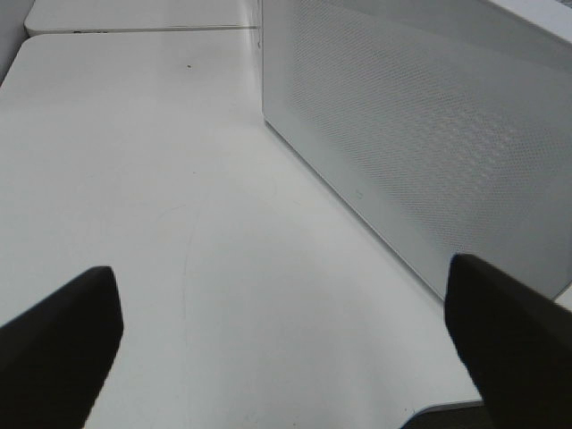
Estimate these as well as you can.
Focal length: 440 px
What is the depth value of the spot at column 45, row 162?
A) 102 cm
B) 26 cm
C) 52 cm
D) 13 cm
C)

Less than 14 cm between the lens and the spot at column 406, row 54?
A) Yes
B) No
B)

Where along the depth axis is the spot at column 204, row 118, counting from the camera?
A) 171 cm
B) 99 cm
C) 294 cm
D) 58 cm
D)

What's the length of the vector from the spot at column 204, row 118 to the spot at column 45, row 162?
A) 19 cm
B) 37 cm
A)

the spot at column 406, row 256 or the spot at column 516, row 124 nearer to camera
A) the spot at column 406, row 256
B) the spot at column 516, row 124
B)

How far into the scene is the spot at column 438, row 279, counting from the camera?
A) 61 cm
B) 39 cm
B)

